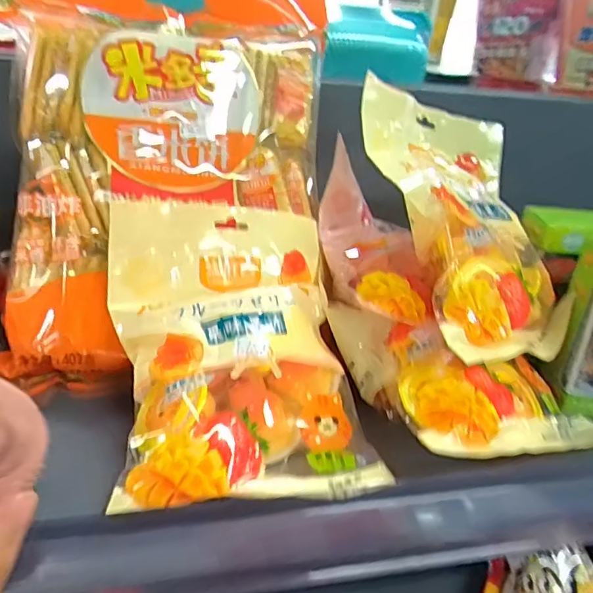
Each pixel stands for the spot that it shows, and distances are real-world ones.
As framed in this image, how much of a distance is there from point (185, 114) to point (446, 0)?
0.52m

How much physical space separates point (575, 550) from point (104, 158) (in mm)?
568

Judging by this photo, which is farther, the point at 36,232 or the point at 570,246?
the point at 570,246

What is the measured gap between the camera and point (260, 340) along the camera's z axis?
1.055ft

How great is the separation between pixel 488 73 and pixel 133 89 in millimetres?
583

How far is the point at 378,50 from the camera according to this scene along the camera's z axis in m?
0.55

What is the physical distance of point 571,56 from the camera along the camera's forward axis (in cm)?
67.9

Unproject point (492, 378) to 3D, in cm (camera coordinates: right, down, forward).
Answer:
(12.8, 5.3, 34.2)

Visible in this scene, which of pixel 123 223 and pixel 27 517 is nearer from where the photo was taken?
pixel 27 517

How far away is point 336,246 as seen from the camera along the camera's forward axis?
16.63 inches

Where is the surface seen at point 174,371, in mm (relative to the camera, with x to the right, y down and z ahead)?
(-73, 45, 312)

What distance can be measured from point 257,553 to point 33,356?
0.740 ft

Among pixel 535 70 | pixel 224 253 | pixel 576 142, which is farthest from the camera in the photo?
pixel 576 142

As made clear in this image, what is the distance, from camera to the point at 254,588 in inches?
16.38

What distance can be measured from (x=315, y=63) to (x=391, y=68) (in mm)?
150

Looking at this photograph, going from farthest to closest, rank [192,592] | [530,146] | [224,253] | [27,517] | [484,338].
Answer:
[530,146] > [192,592] > [224,253] > [484,338] > [27,517]

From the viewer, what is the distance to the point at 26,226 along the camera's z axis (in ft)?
1.17

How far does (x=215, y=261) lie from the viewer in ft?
1.20

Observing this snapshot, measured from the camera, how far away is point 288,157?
1.391ft

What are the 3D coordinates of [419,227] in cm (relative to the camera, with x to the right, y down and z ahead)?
(8.3, -4.7, 35.5)

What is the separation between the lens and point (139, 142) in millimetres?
377

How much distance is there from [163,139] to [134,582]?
33.9 cm

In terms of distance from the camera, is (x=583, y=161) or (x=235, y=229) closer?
(x=235, y=229)
